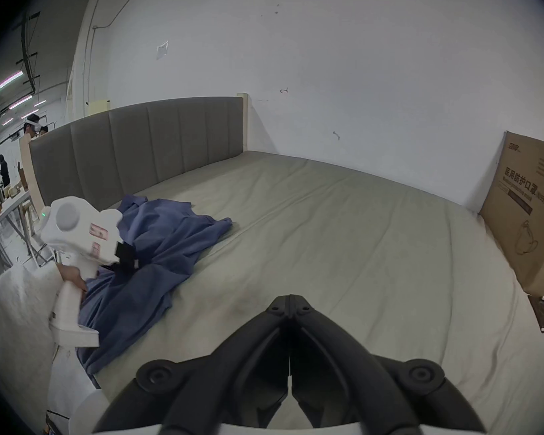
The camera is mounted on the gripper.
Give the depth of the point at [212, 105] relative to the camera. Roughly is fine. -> 33 in
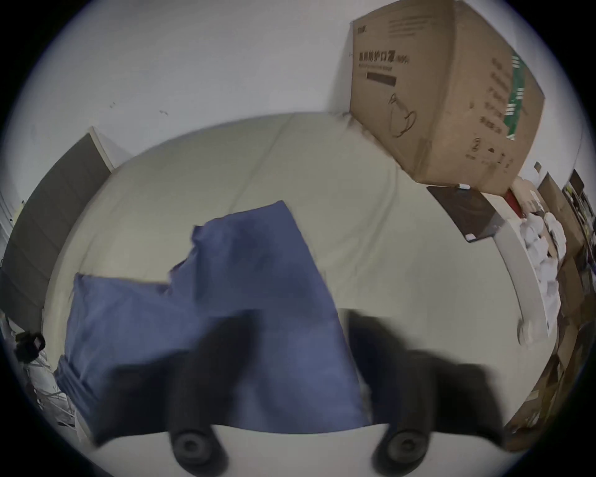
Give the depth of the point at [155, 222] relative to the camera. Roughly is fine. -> 12 in
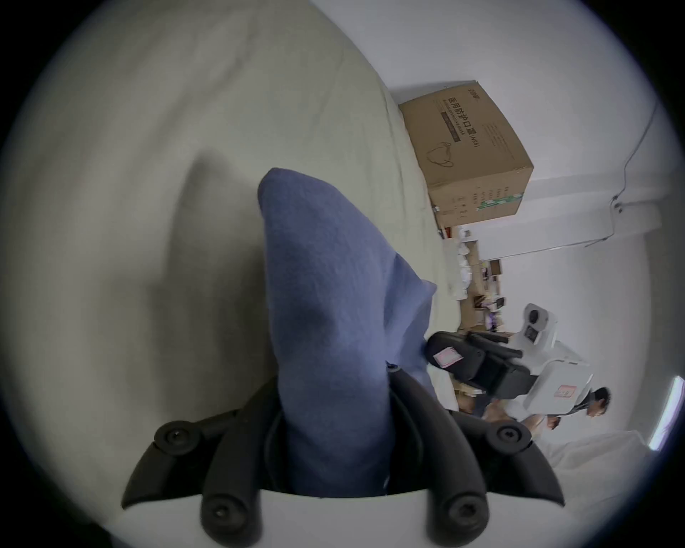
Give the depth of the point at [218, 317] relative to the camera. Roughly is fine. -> 3 in
